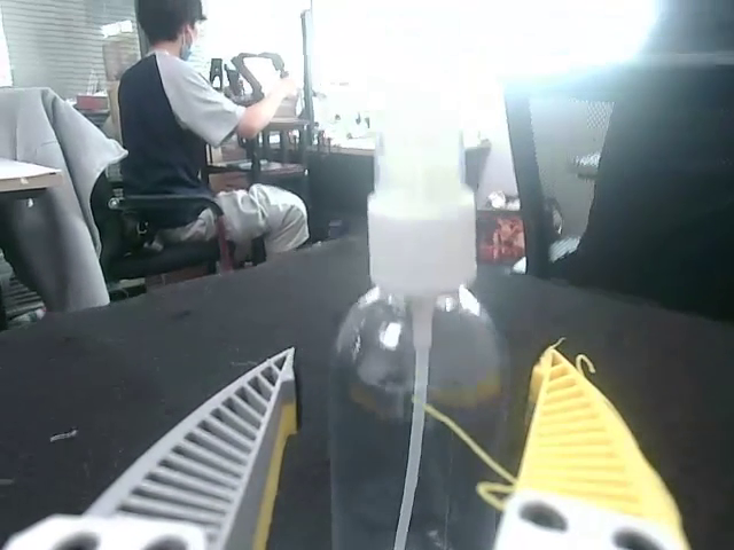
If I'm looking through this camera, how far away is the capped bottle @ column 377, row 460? That's 4.4 inches.
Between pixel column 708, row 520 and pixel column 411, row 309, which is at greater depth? I think pixel column 708, row 520.
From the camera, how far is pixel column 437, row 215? 3.8 inches or so.
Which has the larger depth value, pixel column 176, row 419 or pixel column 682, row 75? Farther: pixel column 682, row 75
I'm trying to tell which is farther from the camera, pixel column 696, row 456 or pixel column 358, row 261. Pixel column 358, row 261 is more distant.
